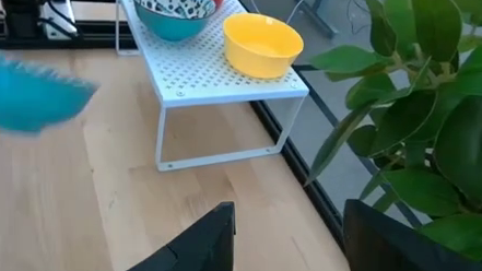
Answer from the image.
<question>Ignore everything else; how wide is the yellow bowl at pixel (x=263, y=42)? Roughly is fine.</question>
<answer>Approximately 5in.</answer>
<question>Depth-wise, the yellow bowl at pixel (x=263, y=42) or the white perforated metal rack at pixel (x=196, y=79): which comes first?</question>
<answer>The white perforated metal rack.</answer>
